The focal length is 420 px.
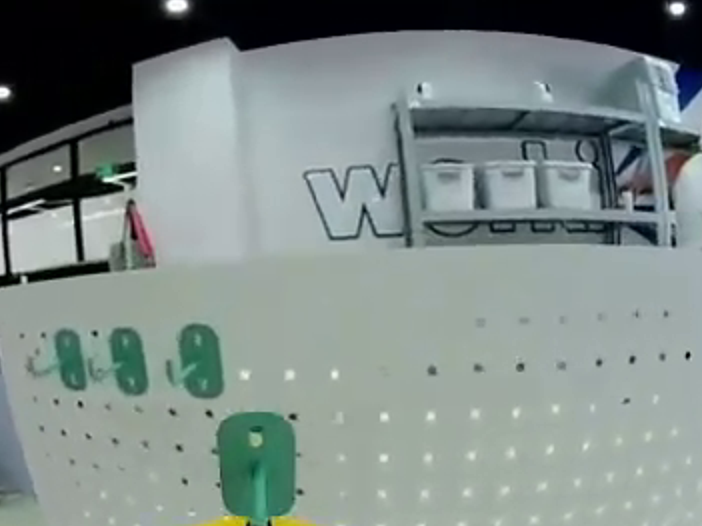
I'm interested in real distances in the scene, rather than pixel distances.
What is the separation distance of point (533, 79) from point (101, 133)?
3540 mm

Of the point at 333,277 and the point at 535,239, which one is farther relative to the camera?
the point at 535,239

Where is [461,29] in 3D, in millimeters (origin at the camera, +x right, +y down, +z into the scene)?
(834, -1621, 2555)

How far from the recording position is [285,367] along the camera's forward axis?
0.22m

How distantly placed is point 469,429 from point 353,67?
277.6 centimetres

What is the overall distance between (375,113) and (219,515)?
265.4 centimetres

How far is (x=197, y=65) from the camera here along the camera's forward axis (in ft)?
7.90

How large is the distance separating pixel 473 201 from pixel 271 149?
4.394 ft

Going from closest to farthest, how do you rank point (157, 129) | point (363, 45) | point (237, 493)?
1. point (237, 493)
2. point (157, 129)
3. point (363, 45)

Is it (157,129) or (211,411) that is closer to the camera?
(211,411)

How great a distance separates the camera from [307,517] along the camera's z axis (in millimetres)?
228

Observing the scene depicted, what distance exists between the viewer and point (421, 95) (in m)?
2.03

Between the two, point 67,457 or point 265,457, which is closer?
point 265,457

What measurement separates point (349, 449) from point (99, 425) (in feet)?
0.57

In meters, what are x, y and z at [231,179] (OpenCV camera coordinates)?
(-0.692, -0.512, 2.415)

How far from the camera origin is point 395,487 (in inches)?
8.78

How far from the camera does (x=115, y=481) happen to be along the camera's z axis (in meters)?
0.24

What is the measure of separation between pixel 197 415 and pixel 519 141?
2.78m

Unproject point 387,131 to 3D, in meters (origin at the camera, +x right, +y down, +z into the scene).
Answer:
(0.254, -0.841, 2.616)

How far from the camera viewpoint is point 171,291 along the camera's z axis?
0.23 m

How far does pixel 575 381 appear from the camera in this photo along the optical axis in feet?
0.69

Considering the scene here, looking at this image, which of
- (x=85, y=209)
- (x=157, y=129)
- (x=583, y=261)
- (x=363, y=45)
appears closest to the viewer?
(x=583, y=261)

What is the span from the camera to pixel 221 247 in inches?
95.74
